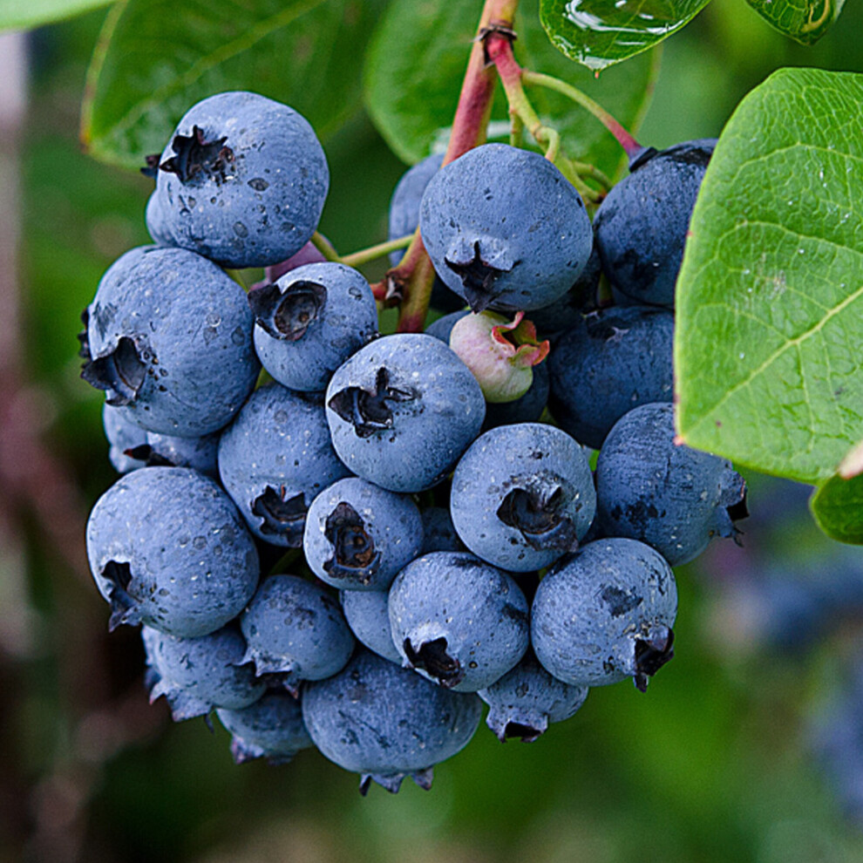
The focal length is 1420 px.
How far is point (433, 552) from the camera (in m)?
0.108
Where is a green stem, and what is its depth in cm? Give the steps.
Location: (586, 105)
Opposite edges: (524, 69), (642, 147)
Apparent size = sqrt((642 - 524)**2 + (147 - 69)**2) = 141 px
Physical size ~ 1.2 cm
Depth = focal length * physical size / apparent size = 1420 * 1.2 / 141 = 12.1 cm
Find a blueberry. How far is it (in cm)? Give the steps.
Location: (170, 342)
Opposite edges: (132, 249), (210, 432)
Apparent size = sqrt((210 - 132)**2 + (432 - 249)**2) = 199 px
Physical size ~ 1.5 cm
Depth = focal length * physical size / apparent size = 1420 * 1.5 / 199 = 10.7 cm
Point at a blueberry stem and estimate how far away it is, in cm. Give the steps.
Location: (529, 112)
Opposite edges: (487, 36), (588, 201)
Apparent size = sqrt((588 - 487)**2 + (201 - 36)**2) = 193 px
Physical size ~ 1.6 cm
Depth = focal length * physical size / apparent size = 1420 * 1.6 / 193 = 11.8 cm
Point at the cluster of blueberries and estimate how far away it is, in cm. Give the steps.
Location: (390, 448)
Opposite edges: (180, 124), (567, 715)
Apparent size = sqrt((567 - 180)**2 + (715 - 124)**2) = 706 px
Physical size ~ 5.4 cm
Depth = focal length * physical size / apparent size = 1420 * 5.4 / 706 = 10.9 cm
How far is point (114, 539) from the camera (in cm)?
11.1
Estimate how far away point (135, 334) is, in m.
0.109
